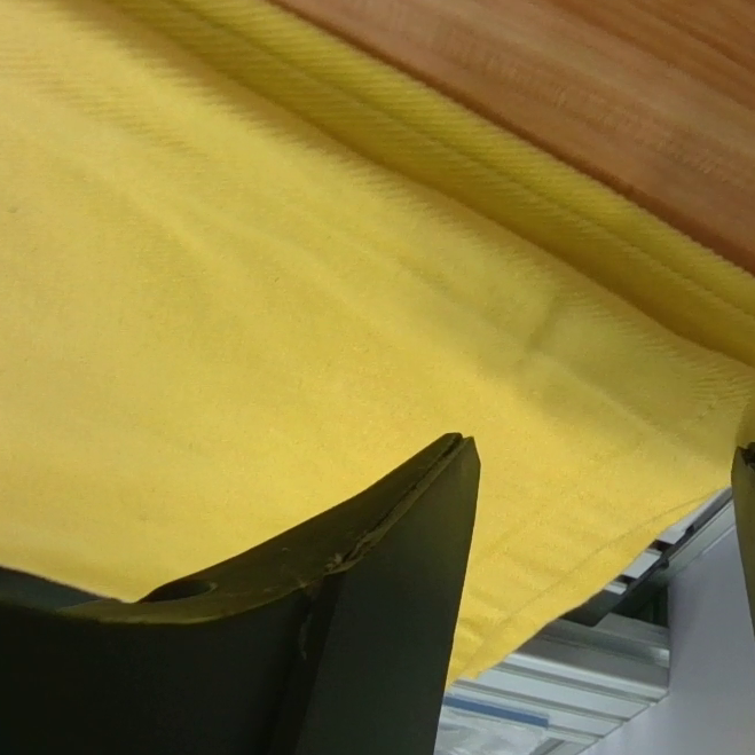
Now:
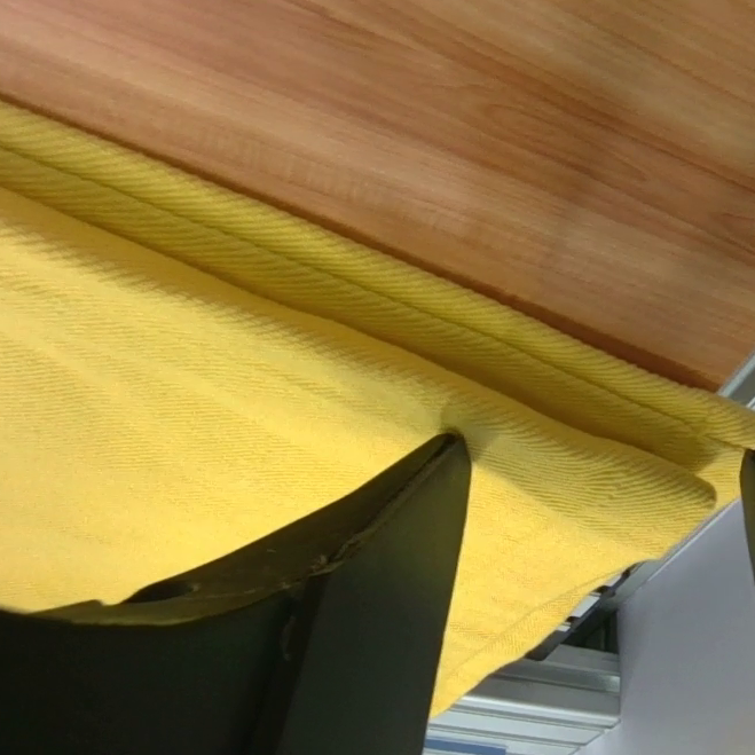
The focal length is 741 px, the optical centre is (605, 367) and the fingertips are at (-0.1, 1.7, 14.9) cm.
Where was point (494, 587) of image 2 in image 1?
[571, 514]
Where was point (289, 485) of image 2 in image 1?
[381, 390]
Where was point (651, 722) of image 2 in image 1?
[696, 700]
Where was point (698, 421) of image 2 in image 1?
out of view
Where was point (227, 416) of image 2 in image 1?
[333, 307]
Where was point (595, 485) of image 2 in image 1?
[695, 393]
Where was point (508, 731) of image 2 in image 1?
[551, 698]
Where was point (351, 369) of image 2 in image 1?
[462, 255]
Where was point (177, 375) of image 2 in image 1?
[293, 256]
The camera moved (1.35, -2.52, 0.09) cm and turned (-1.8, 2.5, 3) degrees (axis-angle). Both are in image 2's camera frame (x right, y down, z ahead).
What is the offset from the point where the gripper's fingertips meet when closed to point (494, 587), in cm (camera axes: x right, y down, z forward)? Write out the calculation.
In image 1: (571, 514)
Lens distortion: small
Corrected for the turn = (571, 514) rotated by (1.8, -2.5, -3) degrees = (546, 493)
Disparity in y = 493 − 587 = -94 px
Pixels from centre = 493 − 367 = 126 px
Depth = (focal length × move down − pixels from centre × move ahead) ÷ disparity = (741 × (-2.52) − 126 × 0.09) ÷ (-94) = (-1867.32 − 11.34) ÷ (-94) = -1878.66 ÷ (-94) = 20.0 cm
Right of the camera = (x − centre x) × depth ÷ focal length = (494 − 605) × 20.0 ÷ 741 = -3.0 cm
Down from the camera = (y − centre y) × depth ÷ focal length = (587 − 367) × 20.0 ÷ 741 = 5.9 cm
Offset = (right, down, depth) − fingertips = (-3.0, 5.9, 20.0) − (-0.1, 1.7, 14.9) = (-2.9, 4.2, 5.1) cm
Between the fingers? no
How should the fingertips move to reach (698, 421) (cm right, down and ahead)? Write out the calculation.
In image 1: out of view, so can't triangulate
Estimated depth ≈ 14.8 cm
Right of the camera = (x − centre x) × depth ÷ focal length = (698 − 605) × 14.8 ÷ 741 = 1.9 cm
Down from the camera = (y − centre y) × depth ÷ focal length = (421 − 367) × 14.8 ÷ 741 = 1.1 cm
Offset = (right, down, depth) − fingertips = (1.9, 1.1, 14.8) − (-0.1, 1.7, 14.9) = (2.0, -0.6, -0.1) cm
Between the fingers? yes
